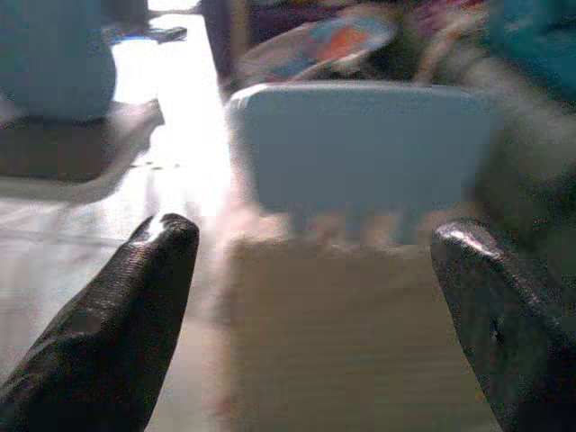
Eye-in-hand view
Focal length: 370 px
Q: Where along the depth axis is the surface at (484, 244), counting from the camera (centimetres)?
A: About 8.1 cm
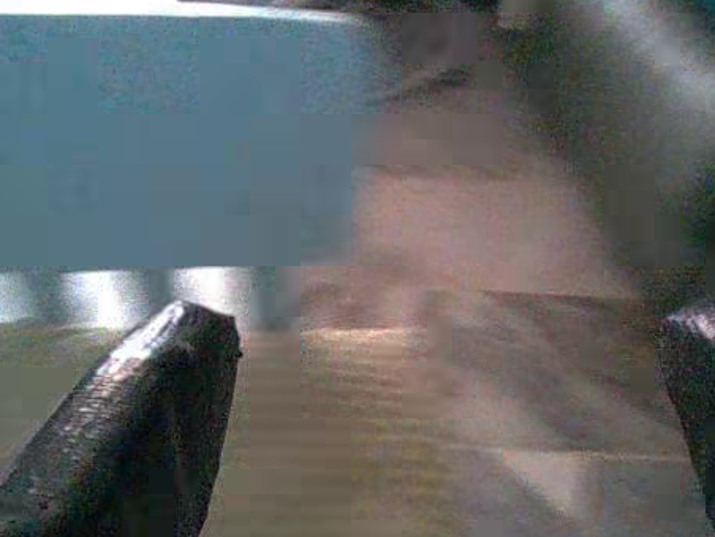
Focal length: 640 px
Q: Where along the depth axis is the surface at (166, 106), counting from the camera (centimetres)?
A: About 45.2 cm
